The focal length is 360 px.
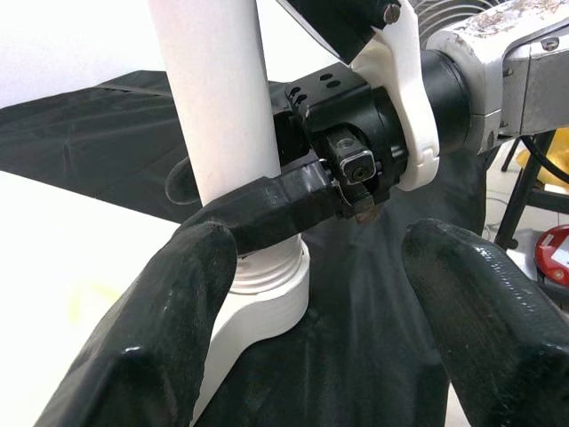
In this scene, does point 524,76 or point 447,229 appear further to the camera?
point 524,76

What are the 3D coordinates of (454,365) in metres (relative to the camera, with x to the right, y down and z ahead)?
(0.035, 0.032, 0.075)

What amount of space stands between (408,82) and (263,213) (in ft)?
0.231

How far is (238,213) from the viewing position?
13.3 centimetres

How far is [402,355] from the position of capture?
0.191 m

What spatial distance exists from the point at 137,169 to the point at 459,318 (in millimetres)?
378

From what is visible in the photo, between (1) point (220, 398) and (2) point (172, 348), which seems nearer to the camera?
(2) point (172, 348)

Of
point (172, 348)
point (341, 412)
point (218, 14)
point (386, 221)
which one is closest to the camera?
point (172, 348)

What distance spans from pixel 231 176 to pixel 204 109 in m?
0.028

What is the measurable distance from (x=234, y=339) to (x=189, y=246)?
12.1 centimetres

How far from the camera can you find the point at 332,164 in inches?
5.27

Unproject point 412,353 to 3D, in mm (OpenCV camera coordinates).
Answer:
(66, 76, 191)

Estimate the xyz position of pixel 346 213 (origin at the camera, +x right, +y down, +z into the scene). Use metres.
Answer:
(0.024, 0.001, 0.149)

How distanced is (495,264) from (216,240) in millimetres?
61

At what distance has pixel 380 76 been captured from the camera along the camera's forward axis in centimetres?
13.8

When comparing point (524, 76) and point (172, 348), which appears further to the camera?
point (524, 76)

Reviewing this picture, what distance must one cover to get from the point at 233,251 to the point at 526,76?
5.30 inches

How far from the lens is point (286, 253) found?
18.7cm

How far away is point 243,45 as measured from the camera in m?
0.134

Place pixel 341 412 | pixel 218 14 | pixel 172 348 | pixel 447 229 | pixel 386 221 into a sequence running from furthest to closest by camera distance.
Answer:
pixel 386 221, pixel 341 412, pixel 218 14, pixel 447 229, pixel 172 348

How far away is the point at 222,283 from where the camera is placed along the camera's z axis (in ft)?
0.300

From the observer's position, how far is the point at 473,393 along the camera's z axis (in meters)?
0.068

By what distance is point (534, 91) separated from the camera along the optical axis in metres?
0.147
